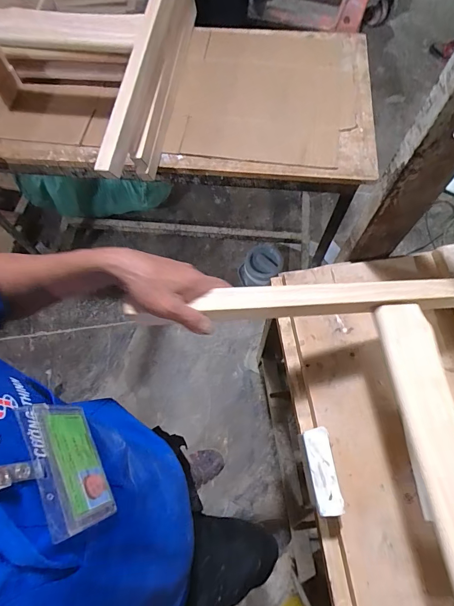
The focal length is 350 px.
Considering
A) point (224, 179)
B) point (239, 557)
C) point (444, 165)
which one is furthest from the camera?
point (224, 179)

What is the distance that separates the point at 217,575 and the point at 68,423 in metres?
0.496

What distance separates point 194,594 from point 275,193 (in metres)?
1.640

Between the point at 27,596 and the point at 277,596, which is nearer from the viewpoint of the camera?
the point at 27,596

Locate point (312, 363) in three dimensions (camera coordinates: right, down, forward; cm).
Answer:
(15.7, 11.1, 64.4)

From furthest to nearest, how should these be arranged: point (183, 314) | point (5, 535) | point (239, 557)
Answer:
point (239, 557), point (183, 314), point (5, 535)

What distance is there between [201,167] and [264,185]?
17.9cm

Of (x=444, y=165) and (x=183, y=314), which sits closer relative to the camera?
(x=183, y=314)

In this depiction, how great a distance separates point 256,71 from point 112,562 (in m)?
1.197

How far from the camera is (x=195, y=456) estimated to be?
1.350 metres

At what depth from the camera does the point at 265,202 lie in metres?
1.833

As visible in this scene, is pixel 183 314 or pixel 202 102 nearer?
pixel 183 314

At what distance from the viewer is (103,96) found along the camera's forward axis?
3.361 feet

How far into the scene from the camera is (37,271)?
1.377ft

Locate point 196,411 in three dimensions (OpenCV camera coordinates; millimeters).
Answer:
(-122, 440, 1417)

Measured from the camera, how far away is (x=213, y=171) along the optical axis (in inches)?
36.67

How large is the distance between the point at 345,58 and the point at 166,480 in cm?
122.0

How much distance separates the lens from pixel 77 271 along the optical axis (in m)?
0.410

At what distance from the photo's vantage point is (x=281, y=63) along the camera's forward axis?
1.024m

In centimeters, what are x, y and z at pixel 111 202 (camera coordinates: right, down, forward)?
(-56.2, -49.0, 170.2)

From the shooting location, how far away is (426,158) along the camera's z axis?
0.498 meters

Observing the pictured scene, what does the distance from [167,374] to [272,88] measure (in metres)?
1.127

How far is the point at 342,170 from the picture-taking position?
0.914 metres
